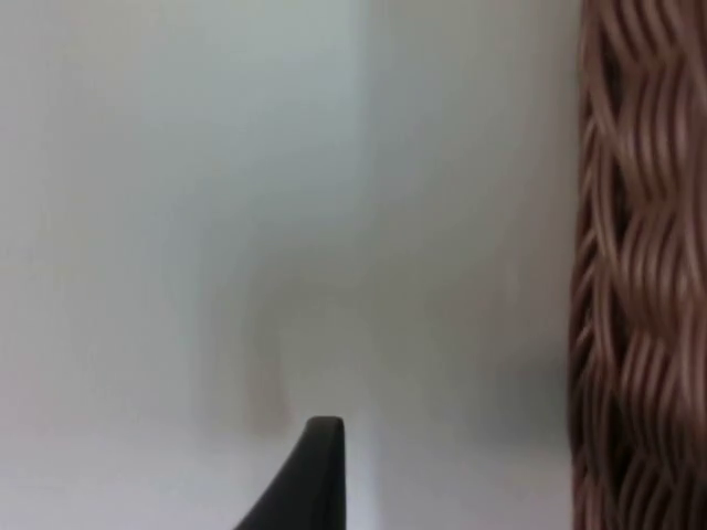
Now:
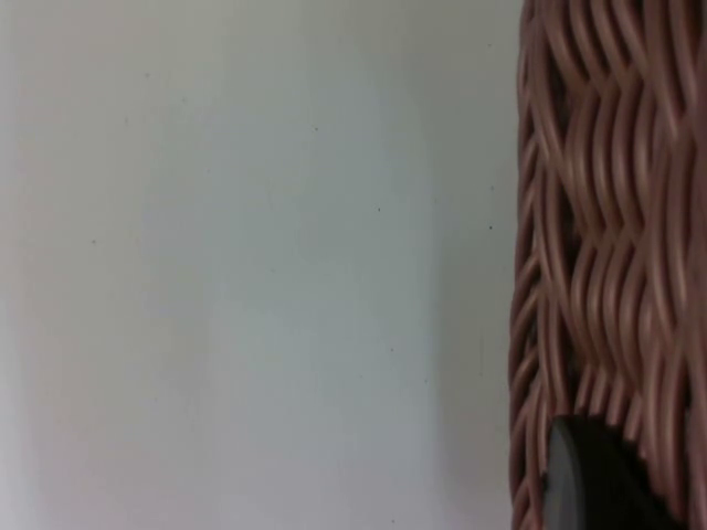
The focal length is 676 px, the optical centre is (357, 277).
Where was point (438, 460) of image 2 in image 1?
out of view
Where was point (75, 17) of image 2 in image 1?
out of view
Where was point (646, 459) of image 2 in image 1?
on the gripper
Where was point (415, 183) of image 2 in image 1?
out of view
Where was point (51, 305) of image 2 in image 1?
out of view
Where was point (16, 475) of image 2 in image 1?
out of view
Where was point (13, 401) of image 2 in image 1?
out of view
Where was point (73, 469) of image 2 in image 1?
out of view
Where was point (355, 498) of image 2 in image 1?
out of view
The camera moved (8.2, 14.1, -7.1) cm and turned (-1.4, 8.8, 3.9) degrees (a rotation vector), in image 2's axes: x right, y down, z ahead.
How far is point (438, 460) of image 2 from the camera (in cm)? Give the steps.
Same point in image 1: out of view, so can't triangulate
Depth: about 29.5 cm
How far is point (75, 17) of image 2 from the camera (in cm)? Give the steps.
Same point in image 1: out of view, so can't triangulate
Depth: about 22.2 cm
